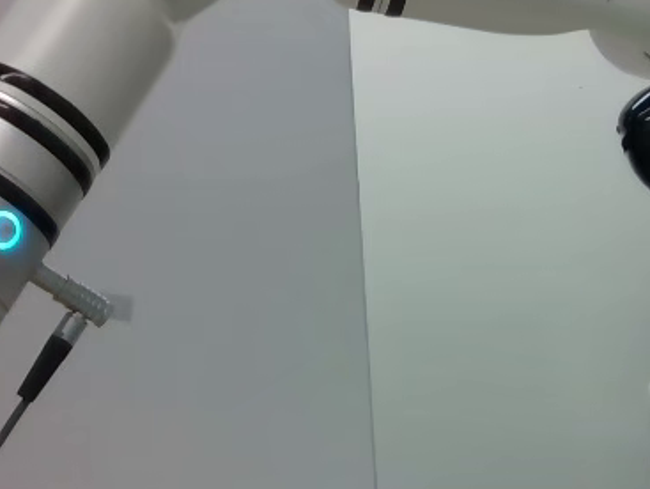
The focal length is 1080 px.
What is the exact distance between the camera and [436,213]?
2721 mm

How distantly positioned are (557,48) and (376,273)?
0.713 meters

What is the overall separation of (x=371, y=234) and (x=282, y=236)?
1860mm

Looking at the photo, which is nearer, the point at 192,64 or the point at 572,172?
the point at 192,64

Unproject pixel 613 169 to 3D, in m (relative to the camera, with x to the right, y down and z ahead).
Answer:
(0.710, -0.184, 2.679)

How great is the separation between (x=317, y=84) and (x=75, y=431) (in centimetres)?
33.9

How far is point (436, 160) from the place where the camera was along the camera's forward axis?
2.734 meters

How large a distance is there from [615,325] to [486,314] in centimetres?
31.4

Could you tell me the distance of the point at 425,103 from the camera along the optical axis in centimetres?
274.7

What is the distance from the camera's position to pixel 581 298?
2.663 m

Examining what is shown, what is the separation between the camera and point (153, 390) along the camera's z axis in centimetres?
85.9

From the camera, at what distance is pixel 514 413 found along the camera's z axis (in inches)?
104.95

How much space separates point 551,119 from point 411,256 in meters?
0.483

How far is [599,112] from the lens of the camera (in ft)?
8.843

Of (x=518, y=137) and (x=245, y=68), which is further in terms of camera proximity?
(x=518, y=137)

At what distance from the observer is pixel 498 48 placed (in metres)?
2.737

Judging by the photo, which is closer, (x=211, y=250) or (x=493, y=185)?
(x=211, y=250)

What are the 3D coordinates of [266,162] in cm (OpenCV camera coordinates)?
(-4.6, -6.5, 86.4)

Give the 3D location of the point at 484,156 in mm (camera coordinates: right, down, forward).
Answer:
(399, -219, 2724)

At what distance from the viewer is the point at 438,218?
272.0 centimetres

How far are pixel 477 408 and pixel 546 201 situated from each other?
54.5 centimetres
